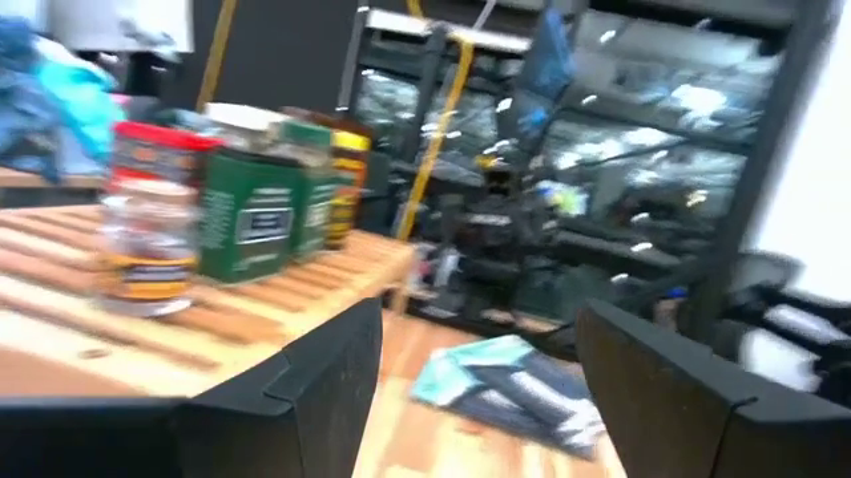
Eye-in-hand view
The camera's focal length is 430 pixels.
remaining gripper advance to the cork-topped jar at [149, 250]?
Roughly 85 mm.
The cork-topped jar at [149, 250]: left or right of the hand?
The answer is left.
